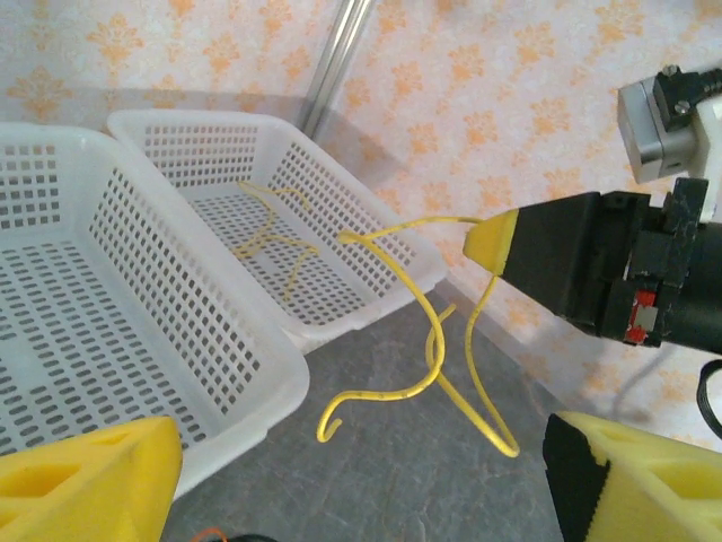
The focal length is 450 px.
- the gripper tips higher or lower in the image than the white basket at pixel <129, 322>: lower
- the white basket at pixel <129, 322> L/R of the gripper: left
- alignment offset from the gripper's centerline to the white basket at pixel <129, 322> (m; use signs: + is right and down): [-0.21, 0.15]
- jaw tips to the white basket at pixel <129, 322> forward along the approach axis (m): 0.27
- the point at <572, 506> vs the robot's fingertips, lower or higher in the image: lower
